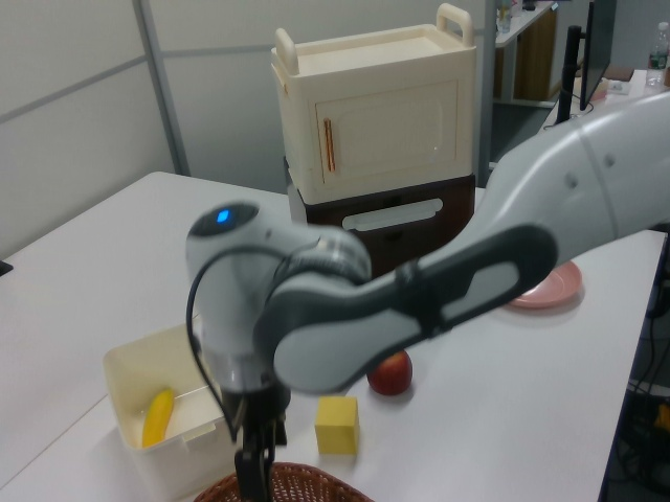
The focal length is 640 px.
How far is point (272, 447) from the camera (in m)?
0.703
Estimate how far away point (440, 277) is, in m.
0.498
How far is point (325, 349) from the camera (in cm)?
50.8
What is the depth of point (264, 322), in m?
0.526
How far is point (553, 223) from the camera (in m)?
0.504
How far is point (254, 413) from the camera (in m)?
0.671
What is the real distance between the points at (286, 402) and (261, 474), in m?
0.078
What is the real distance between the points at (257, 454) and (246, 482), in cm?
4.8
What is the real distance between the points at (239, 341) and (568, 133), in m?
0.352
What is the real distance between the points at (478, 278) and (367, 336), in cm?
9.9
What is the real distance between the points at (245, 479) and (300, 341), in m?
0.246
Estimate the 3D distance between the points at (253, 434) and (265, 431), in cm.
1.5
